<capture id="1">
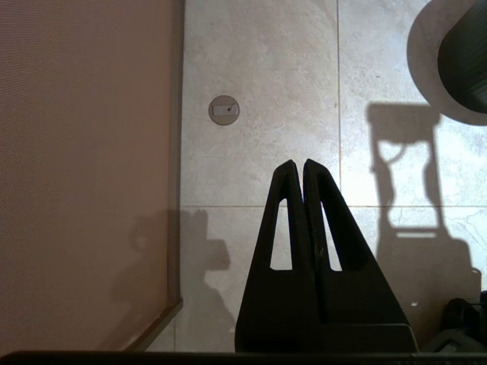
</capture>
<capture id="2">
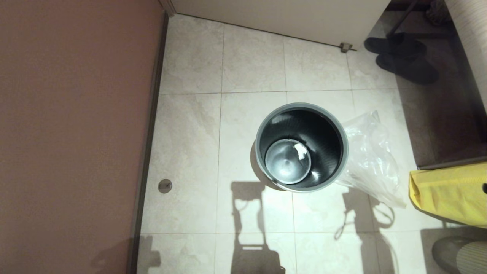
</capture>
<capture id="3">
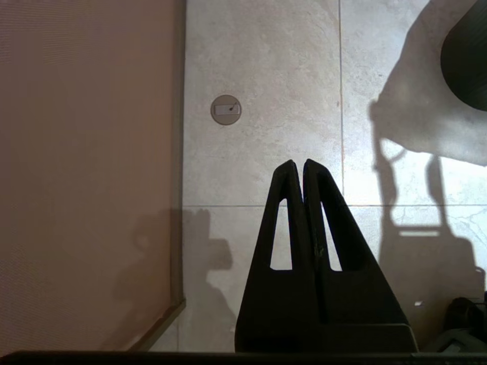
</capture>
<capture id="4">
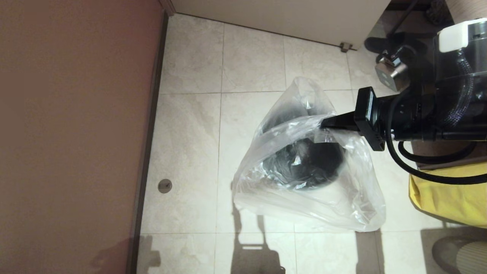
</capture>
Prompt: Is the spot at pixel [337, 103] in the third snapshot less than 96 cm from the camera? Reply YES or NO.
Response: YES

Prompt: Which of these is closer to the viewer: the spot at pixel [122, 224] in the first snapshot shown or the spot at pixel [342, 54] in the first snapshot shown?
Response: The spot at pixel [122, 224] in the first snapshot shown is closest.

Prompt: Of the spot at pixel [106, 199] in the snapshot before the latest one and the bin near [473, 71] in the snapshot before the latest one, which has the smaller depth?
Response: Pretty sure it's the spot at pixel [106, 199] in the snapshot before the latest one.

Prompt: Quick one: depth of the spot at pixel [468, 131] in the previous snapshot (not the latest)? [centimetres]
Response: Roughly 59.4 cm from the viewpoint.

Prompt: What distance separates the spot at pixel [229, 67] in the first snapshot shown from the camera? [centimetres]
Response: I'd estimate 64.3 cm.

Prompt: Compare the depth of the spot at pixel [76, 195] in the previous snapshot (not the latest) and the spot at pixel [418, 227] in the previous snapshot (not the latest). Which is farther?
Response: Looks like the spot at pixel [418, 227] in the previous snapshot (not the latest).

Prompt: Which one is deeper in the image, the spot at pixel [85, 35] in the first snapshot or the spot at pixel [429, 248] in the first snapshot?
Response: The spot at pixel [429, 248] in the first snapshot is deeper.

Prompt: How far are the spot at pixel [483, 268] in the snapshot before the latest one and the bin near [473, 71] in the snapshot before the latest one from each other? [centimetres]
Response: It's about 35.5 cm.

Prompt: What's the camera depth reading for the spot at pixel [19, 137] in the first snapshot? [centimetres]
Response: Approximately 27.1 cm.

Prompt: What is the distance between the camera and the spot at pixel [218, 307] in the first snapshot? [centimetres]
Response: I'd say 61.0 cm.

